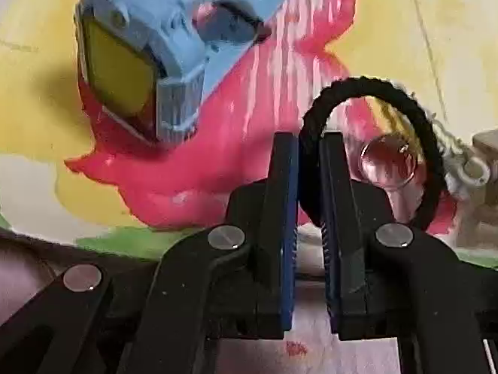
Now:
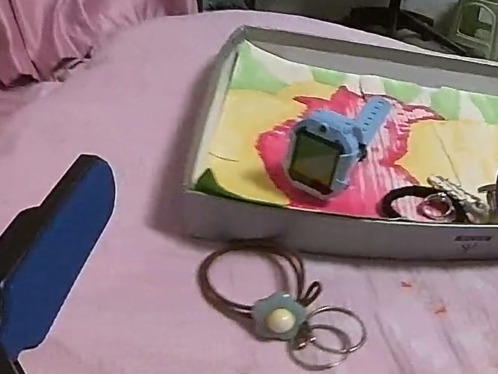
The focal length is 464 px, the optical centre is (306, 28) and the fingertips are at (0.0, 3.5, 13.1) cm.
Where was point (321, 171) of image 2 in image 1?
[136, 100]
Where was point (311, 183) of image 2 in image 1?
[127, 118]
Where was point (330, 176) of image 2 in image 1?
[151, 114]
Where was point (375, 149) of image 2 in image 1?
[292, 17]
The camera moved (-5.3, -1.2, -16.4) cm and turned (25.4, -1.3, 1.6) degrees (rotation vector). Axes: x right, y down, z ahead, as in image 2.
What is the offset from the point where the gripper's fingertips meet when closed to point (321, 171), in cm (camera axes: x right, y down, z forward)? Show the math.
Match in image 1: (136, 100)
Lens distortion: significant, but it mostly cancels in the depth
With the camera's turn undone = (136, 100) rotated by (-25.4, 1.3, -1.6) degrees = (122, 348)
Shift in x = 122 − 321 = -199 px
Pixels from centre = 122 − 306 = -184 px
Depth = (focal length × move right − pixels from centre × move ahead) ÷ shift = (464 × (-5.3) − (-184) × (-16.4)) ÷ (-199) = (-2459.2 − 3017.6) ÷ (-199) = -5476.8 ÷ (-199) = 27.5 cm
Right of the camera ≈ 0.9 cm
Down from the camera ≈ 8.7 cm
Offset = (right, down, depth) − fingertips = (0.9, 8.7, 27.5) − (0.0, 3.5, 13.1) = (0.9, 5.2, 14.4) cm
Between the fingers? no
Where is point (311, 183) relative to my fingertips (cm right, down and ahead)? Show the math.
Match in image 1: (127, 118)
Lens distortion: significant, but it mostly cancels in the depth
With the camera's turn undone = (127, 118) rotated by (-25.4, 1.3, -1.6) degrees = (108, 374)
Shift in x = 108 − 311 = -203 px
Pixels from centre = 108 − 306 = -198 px
Depth = (focal length × move right − pixels from centre × move ahead) ÷ shift = (464 × (-5.3) − (-198) × (-16.4)) ÷ (-203) = (-2459.2 − 3247.2) ÷ (-203) = -5706.4 ÷ (-203) = 28.1 cm
Right of the camera ≈ 0.3 cm
Down from the camera ≈ 9.8 cm
Offset = (right, down, depth) − fingertips = (0.3, 9.8, 28.1) − (0.0, 3.5, 13.1) = (0.3, 6.3, 15.0) cm
Between the fingers? no
